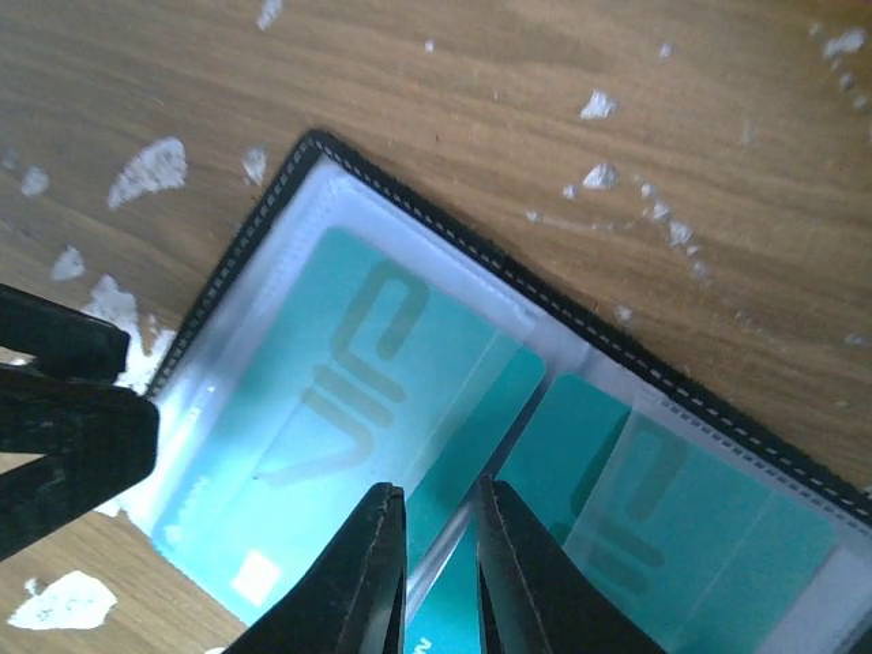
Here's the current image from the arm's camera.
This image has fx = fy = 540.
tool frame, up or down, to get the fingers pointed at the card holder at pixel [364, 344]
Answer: To aim directly at the card holder at pixel [364, 344], the end effector must shift, in its own frame, up.
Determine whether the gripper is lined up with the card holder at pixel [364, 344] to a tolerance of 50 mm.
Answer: yep
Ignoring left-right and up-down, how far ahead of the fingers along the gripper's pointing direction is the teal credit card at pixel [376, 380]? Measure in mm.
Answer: Ignoring sideways offset, the teal credit card at pixel [376, 380] is ahead of the fingertips along the tool axis by 22 mm.
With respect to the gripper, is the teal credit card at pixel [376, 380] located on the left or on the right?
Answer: Relative to the gripper, the teal credit card at pixel [376, 380] is on the left.
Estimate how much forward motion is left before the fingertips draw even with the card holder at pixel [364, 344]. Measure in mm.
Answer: Along the tool axis, the card holder at pixel [364, 344] sits beyond the tool tip by 26 mm.
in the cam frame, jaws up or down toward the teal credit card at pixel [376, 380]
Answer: In the gripper's camera frame, the direction toward the teal credit card at pixel [376, 380] is up.
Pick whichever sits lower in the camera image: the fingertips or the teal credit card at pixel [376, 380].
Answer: The fingertips are lower in the camera image.
